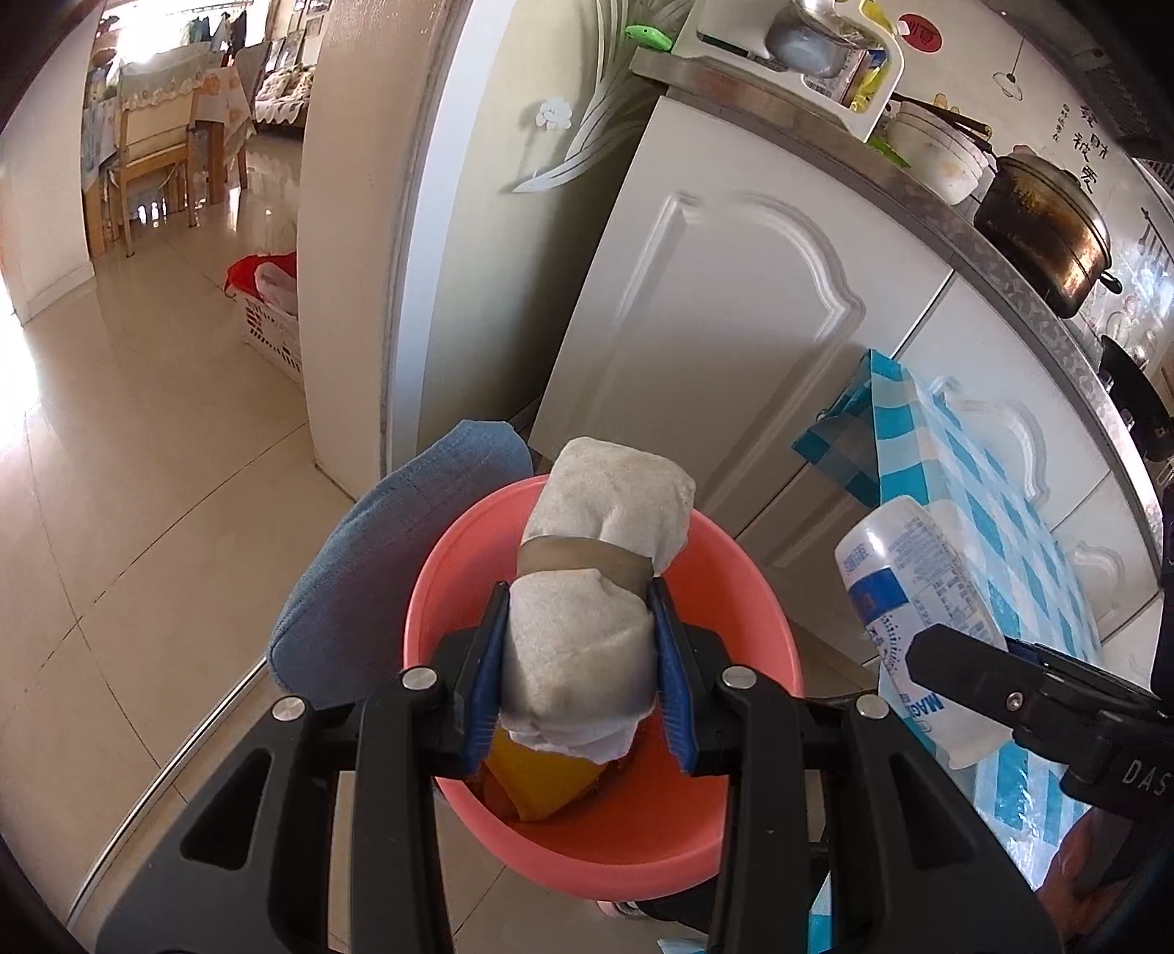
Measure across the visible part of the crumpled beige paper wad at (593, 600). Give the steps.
Physical size ~ 3.4 cm
Endpoints: (512, 585), (651, 611)
Apparent size = sqrt((651 - 512)**2 + (611 - 585)**2) = 141 px
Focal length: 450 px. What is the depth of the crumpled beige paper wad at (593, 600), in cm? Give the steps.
Distance = focal length * physical size / apparent size = 450 * 3.4 / 141 = 10.9 cm
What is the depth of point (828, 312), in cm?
44.7
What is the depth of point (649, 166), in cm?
44.5
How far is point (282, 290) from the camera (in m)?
0.770
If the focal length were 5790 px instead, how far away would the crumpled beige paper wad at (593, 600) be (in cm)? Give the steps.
Distance = focal length * physical size / apparent size = 5790 * 3.4 / 141 = 139.6 cm
